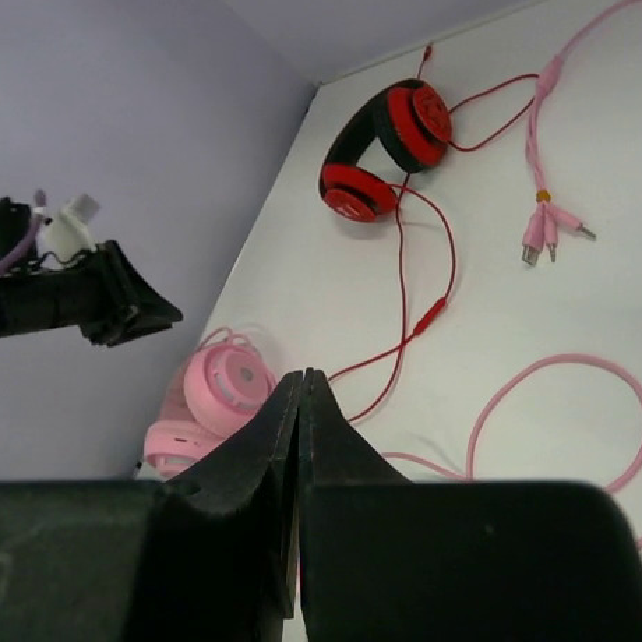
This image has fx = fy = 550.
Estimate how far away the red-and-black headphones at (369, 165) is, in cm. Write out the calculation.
Physical size ~ 15.6 cm
Endpoints: (331, 206), (439, 95)
Size in the image = sqrt((439 - 331)**2 + (206 - 95)**2) = 155 px
Distance from the camera = focal length * physical size / size in the image = 550 * 15.6 / 155 = 55.4 cm
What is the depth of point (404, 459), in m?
0.450
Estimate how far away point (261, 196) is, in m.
0.916
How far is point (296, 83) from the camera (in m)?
0.929
